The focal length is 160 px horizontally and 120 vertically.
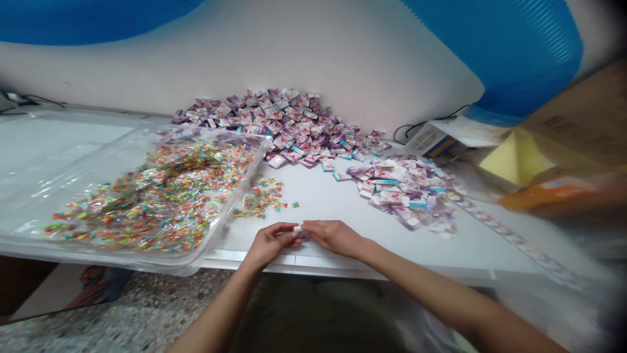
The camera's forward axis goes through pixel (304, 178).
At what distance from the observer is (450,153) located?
2.445ft

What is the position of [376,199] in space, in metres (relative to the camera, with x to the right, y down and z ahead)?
(0.222, 0.085, 0.478)

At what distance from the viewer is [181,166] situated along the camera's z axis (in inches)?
17.77

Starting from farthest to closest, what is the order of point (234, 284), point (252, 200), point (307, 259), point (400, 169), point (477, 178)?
point (477, 178)
point (400, 169)
point (252, 200)
point (307, 259)
point (234, 284)

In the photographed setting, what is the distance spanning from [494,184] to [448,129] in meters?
0.365

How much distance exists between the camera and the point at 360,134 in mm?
786

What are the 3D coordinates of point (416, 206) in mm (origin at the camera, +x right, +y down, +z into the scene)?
(313, 105, 435)

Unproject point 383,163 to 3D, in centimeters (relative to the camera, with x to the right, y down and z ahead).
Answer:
(29.0, -7.4, 57.4)

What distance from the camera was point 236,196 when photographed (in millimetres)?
438

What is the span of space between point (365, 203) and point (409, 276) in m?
0.254

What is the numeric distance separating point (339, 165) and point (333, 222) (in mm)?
355

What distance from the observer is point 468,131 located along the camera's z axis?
1.705 ft

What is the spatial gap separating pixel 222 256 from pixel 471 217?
2.384 feet

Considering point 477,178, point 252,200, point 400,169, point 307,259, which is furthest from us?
point 477,178

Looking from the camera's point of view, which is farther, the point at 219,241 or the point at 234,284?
the point at 219,241

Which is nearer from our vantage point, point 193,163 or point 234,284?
point 234,284

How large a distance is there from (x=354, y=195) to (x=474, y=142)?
0.458 meters

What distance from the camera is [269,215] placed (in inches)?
16.82

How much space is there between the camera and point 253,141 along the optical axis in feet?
1.856

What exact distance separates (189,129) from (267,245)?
0.609 meters

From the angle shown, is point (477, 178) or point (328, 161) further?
point (477, 178)

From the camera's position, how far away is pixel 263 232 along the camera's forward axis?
0.315m

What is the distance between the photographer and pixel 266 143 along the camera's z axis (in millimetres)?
542
